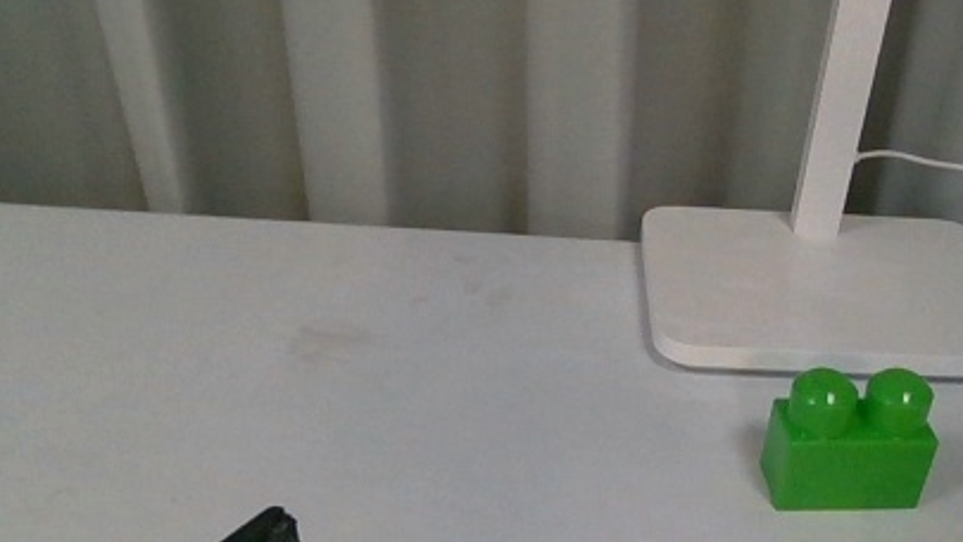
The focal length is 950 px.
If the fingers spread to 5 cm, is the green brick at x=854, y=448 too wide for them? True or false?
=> true
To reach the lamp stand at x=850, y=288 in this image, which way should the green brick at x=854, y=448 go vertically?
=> up
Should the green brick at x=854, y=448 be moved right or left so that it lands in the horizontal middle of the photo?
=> left
